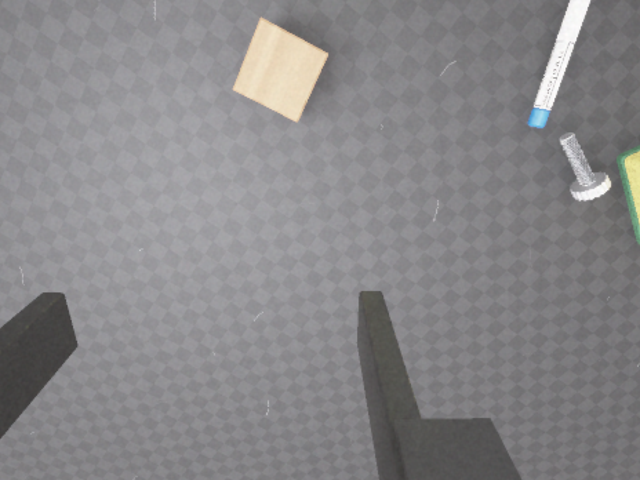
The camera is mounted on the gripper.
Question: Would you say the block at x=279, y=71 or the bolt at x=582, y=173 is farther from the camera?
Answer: the bolt

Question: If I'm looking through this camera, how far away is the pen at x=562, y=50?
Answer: 21.4 centimetres

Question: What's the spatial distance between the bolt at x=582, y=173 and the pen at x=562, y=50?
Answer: 6.7 centimetres

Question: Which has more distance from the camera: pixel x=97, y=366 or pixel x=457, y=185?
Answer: pixel x=97, y=366

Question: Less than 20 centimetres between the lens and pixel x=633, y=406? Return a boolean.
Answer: false

